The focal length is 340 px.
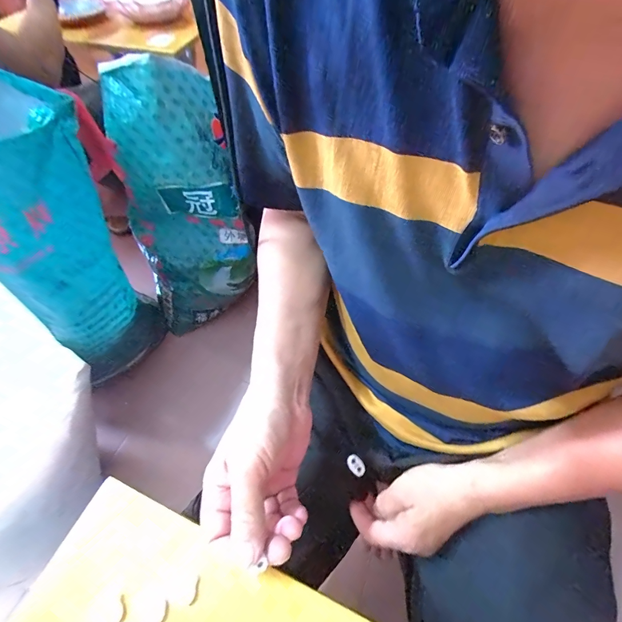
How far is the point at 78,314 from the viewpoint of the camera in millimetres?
605

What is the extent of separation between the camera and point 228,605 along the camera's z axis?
0.24 m

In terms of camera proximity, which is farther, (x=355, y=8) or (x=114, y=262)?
(x=114, y=262)

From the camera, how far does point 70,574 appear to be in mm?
246

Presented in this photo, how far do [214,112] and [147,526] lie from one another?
644mm

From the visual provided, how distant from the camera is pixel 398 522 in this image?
0.32m

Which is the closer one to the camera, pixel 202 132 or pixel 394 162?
pixel 394 162

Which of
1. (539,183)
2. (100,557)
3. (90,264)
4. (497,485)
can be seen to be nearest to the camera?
(539,183)

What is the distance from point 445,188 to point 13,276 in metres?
0.58

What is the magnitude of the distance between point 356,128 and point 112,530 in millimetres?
340

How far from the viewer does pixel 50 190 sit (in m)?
0.51

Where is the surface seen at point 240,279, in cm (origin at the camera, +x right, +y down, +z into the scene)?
(-18.0, -8.1, 86.1)

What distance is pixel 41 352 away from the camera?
0.98 m

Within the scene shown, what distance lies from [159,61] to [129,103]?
83 mm

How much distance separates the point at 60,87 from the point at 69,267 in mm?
459

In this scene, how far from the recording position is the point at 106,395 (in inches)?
30.37

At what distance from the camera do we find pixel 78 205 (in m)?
0.58

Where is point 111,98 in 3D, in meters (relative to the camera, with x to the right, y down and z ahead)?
(-0.325, -0.348, 0.551)

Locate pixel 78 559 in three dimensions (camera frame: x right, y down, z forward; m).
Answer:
(-0.174, 0.186, 0.252)

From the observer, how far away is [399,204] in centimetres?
21.8

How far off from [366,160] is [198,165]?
503 mm

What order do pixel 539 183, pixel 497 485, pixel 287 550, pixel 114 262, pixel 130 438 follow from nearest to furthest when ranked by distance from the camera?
pixel 539 183 < pixel 287 550 < pixel 497 485 < pixel 114 262 < pixel 130 438

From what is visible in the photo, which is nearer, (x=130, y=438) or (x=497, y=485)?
(x=497, y=485)
